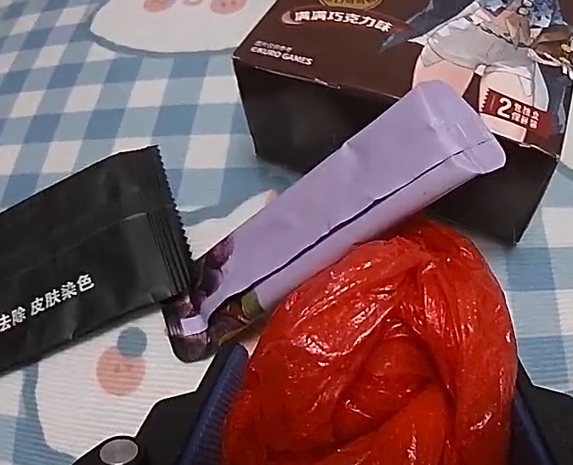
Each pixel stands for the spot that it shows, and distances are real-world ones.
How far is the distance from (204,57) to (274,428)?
0.523 feet

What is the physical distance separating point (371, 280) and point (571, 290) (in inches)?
3.28

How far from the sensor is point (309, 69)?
131mm

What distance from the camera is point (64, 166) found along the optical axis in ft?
0.60

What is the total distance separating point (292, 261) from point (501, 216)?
2.41 inches

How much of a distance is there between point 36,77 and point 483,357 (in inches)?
8.44

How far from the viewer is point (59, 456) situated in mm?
133

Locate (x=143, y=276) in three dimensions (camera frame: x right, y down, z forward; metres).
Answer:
(-0.044, 0.013, 0.155)

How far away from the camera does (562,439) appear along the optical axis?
0.241 feet

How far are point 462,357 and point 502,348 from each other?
10 millimetres

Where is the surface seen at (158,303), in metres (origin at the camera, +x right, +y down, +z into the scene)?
(-0.039, 0.021, 0.153)

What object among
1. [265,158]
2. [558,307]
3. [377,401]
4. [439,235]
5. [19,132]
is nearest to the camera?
[377,401]

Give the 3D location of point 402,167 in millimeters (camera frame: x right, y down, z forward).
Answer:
(26, -15, 117)

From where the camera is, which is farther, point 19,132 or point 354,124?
point 19,132

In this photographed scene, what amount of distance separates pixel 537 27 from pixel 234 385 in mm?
127

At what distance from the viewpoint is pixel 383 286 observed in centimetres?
9.6

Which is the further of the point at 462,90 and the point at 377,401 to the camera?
the point at 462,90

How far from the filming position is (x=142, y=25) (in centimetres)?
21.9

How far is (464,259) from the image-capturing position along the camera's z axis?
4.34 inches

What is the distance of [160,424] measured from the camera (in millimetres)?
86

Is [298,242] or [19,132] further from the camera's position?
[19,132]

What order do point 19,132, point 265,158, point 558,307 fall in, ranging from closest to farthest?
point 558,307 → point 265,158 → point 19,132

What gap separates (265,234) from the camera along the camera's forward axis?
0.441 ft
